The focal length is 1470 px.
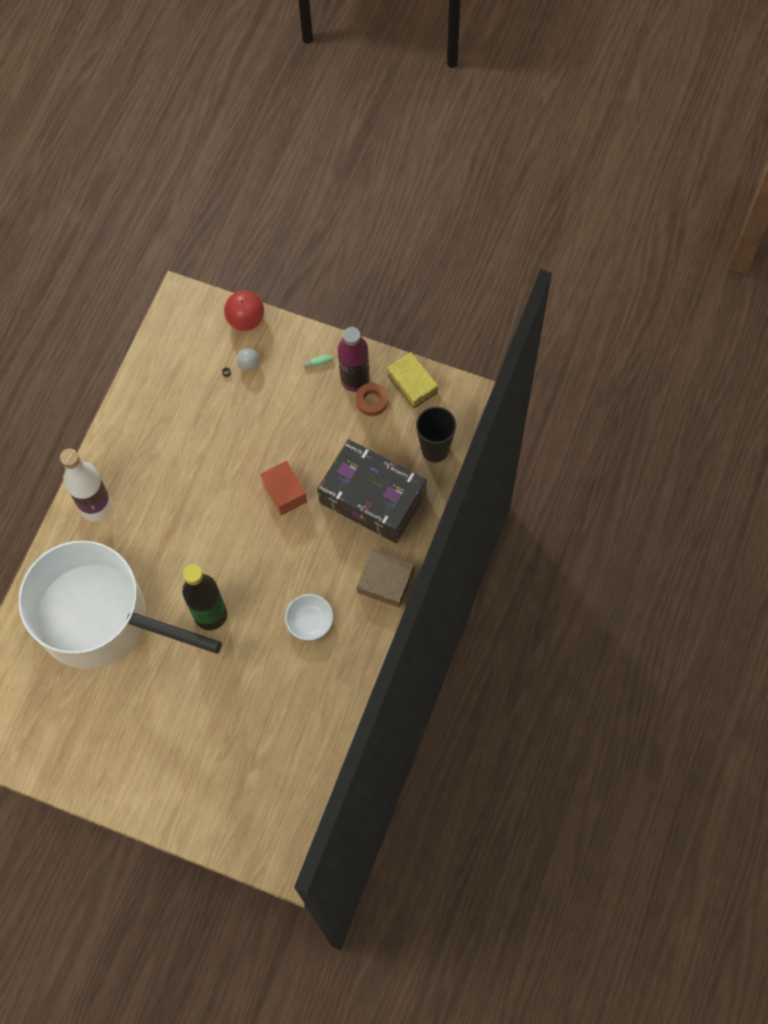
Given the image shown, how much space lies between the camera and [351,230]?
3595 millimetres

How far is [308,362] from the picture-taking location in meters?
2.761

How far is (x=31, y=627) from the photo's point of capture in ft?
8.291

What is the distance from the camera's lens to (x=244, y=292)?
2.757 m

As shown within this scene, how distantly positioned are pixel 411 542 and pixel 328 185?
133.3 cm

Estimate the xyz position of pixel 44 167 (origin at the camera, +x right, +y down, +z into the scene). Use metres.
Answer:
(-0.848, -0.861, 3.675)

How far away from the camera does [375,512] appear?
8.487 ft

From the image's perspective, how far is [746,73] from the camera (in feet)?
12.267

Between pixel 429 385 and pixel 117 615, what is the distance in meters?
0.704

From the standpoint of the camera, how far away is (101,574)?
262.8 centimetres

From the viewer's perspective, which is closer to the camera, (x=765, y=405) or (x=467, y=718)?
(x=467, y=718)

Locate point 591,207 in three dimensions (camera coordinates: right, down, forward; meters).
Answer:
(0.509, -0.747, 3.607)

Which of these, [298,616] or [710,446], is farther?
[710,446]

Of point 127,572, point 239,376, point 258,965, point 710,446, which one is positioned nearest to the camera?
point 127,572

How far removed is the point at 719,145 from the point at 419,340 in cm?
92.4

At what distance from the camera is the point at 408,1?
3.837 metres

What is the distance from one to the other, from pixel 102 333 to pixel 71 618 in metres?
1.101

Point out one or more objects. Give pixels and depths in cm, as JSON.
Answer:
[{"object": "bowl", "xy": [308, 617], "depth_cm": 259.3}, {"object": "box", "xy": [372, 491], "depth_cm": 260.1}]
